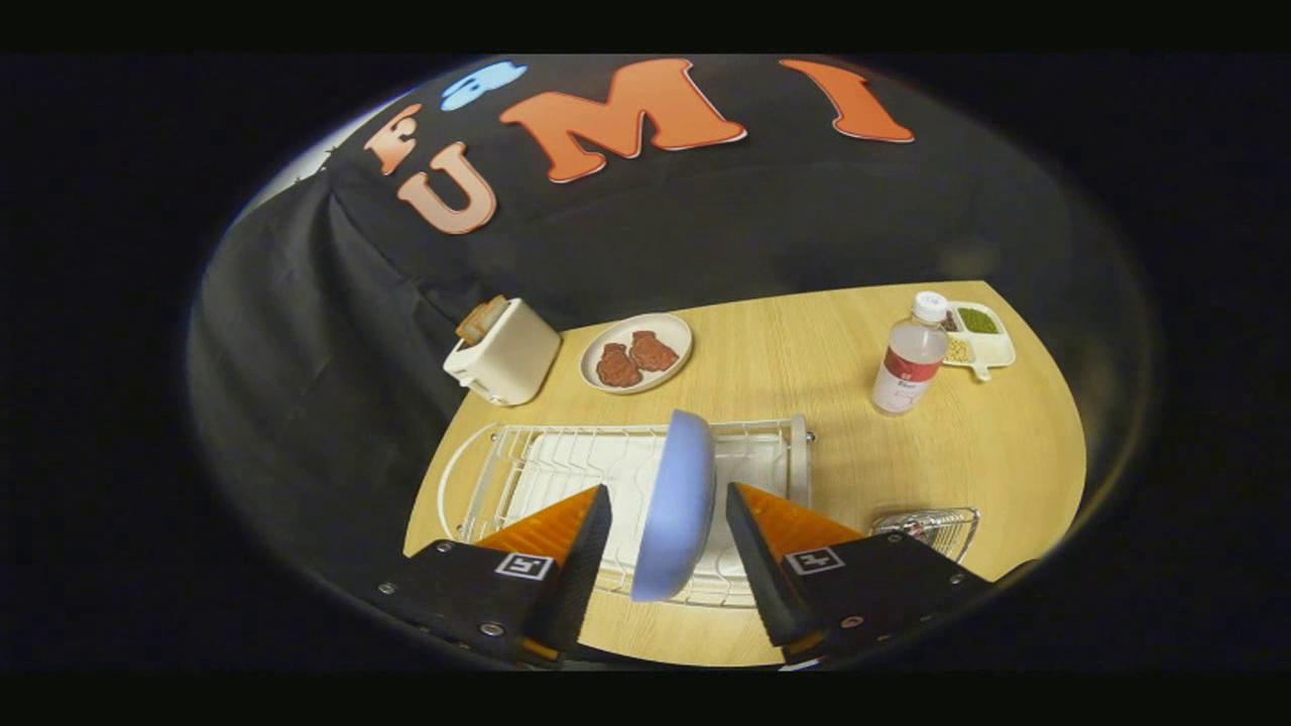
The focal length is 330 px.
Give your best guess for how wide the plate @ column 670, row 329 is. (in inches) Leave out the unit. 7.5
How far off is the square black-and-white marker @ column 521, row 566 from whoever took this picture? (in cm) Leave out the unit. 7.1
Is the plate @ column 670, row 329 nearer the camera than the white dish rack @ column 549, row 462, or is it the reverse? white dish rack
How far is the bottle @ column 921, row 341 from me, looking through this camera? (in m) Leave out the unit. 0.211
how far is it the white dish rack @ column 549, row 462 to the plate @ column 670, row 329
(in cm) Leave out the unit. 30.2
